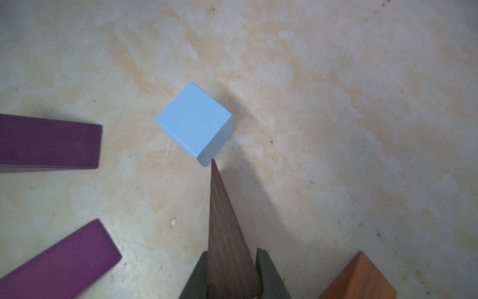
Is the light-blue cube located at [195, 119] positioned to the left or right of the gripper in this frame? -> left
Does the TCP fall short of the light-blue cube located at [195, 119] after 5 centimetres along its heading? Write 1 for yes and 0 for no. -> 0
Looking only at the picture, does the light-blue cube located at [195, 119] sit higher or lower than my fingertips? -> higher
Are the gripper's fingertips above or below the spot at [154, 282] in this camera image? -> above
